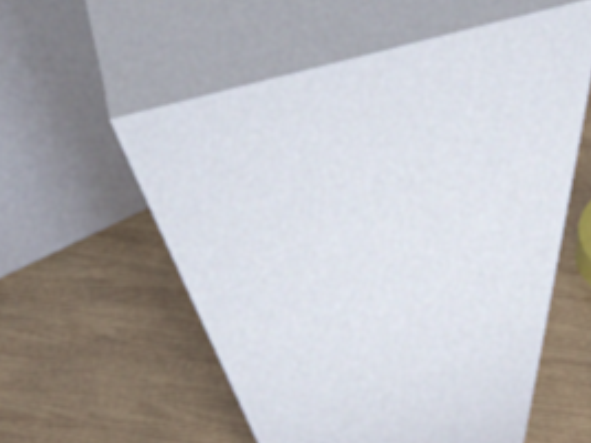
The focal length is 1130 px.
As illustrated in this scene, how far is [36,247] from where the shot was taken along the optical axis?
3.911 feet

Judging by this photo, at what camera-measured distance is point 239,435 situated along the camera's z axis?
1.087m

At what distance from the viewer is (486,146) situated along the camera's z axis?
0.582 meters

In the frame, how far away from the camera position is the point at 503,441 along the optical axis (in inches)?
39.59

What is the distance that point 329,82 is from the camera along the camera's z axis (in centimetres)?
50.9

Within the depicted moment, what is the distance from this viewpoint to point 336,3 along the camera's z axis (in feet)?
1.693

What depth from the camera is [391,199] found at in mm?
604
